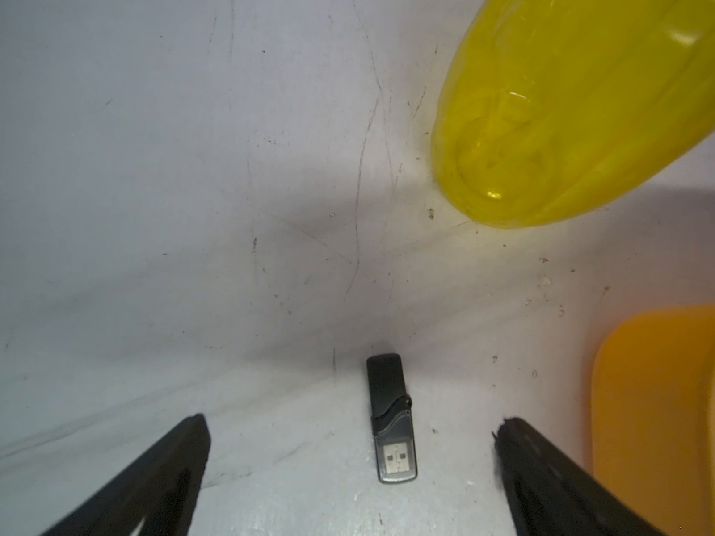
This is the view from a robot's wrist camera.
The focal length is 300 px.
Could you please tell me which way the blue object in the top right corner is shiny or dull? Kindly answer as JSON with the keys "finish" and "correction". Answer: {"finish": "shiny", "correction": "The object in the top right corner is yellow, not blue."}
How much farther than the spot at (586, 117) is the spot at pixel (163, 80) from the camera? [millimetres] Roughly is fine. Answer: 81
Which is nearer in depth, the spot at pixel (602, 123) or the spot at pixel (235, 335)? Answer: spot at pixel (602, 123)
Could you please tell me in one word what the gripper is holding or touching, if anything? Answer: Nothing
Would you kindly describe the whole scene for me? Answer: The view looks down on a pale, scuffed surface with thin scratches and small dark specks. A small dark USB stick lies near the lower middle, between two dark gripper fingers at the bottom edge. A glossy, see-through yellow object is at the top right, and part of a smooth orange object shows at the lower right.
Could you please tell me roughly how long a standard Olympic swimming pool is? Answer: A standard Olympic swimming pool is 50 metres long.
please estimate depth for the spot at pixel (310, 376)
[millimetres] Roughly is fine. Answer: 151
